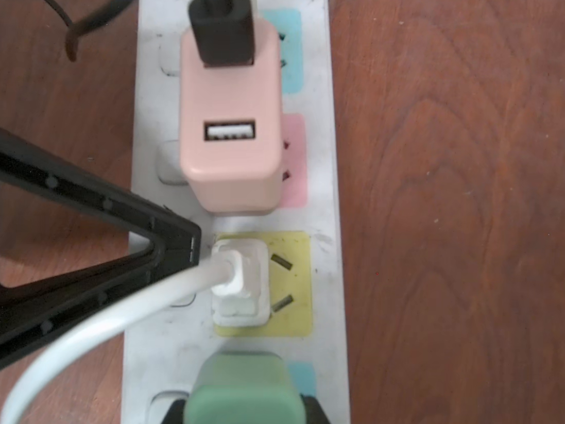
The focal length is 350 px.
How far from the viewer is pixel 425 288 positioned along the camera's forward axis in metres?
0.151

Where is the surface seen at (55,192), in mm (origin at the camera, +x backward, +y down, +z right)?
(-84, -5, -59)

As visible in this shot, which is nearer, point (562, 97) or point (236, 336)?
point (236, 336)

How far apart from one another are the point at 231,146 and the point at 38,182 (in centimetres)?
4.9

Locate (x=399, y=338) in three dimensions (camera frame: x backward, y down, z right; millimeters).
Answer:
(-146, 49, 48)

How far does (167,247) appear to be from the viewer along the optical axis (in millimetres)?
111

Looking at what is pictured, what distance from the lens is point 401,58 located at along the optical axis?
17.2cm

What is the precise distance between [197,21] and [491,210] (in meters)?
0.142

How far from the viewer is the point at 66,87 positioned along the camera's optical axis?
16.3 centimetres

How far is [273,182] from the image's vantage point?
0.091 metres

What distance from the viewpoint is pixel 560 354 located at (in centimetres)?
14.8

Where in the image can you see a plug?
(240, 283)

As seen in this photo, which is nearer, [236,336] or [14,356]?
[14,356]

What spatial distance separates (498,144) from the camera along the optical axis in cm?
16.5

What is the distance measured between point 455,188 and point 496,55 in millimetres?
64

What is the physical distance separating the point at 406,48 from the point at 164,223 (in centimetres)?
13.8

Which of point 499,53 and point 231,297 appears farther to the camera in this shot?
point 499,53

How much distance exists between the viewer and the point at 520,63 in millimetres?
173
